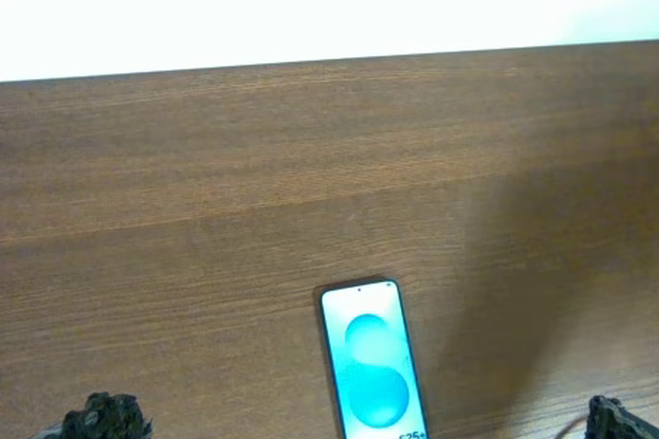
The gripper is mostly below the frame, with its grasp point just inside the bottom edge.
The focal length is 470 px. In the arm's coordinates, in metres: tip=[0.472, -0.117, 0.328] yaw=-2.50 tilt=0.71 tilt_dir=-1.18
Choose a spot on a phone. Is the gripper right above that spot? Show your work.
Phone: pixel (380, 403)
Where the gripper would land: (291, 382)
Error right in the image ≈ 0.080 m
Error up in the image ≈ -0.018 m
Image right, in the arm's axes = (cos(yaw), sin(yaw)) = (cos(-2.50), sin(-2.50)) = (-0.801, -0.598)
Image up, in the arm's axes = (-sin(yaw), cos(yaw)) = (0.598, -0.801)
Move = error right * image right + error up * image up = 0.080 * (-0.801, -0.598) + (-0.018) * (0.598, -0.801) = (-0.075, -0.033) m
New position = tip + move = (0.472, -0.117) + (-0.075, -0.033) = (0.397, -0.150) m
Length of the move = sqrt((-0.075)^2 + (-0.033)^2) = 0.082 m
Lined up (within 0.02 m)? 0.082 >= 0.02, so no
